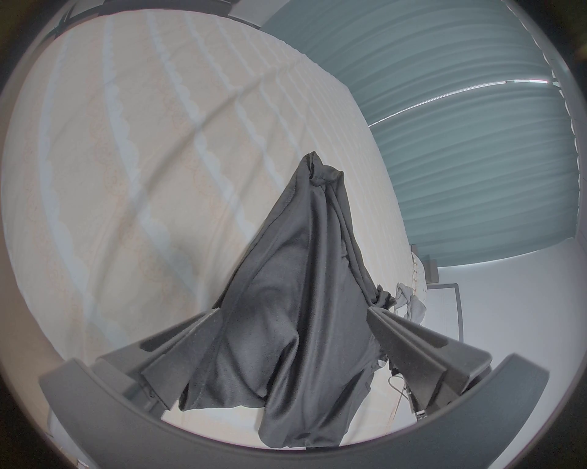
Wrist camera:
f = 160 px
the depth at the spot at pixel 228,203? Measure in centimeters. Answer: 14.5 centimeters
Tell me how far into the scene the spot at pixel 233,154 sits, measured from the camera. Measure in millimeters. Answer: 156 millimeters
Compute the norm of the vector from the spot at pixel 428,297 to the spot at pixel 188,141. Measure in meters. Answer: 1.939 meters
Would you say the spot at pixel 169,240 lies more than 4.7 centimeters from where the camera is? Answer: Yes
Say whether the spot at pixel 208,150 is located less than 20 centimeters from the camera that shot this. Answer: Yes
